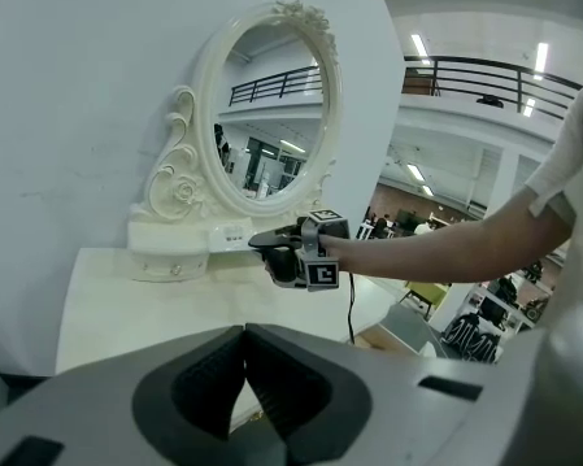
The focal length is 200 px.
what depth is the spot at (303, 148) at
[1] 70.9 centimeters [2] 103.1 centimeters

[1]

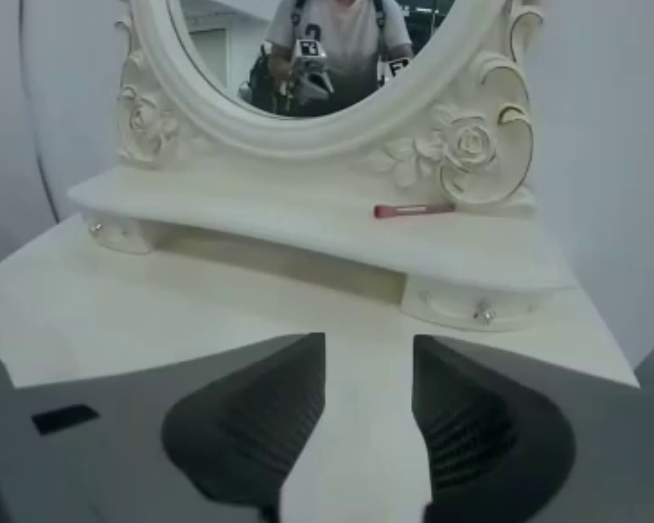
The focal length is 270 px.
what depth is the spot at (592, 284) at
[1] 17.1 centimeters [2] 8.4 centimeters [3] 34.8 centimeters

[3]

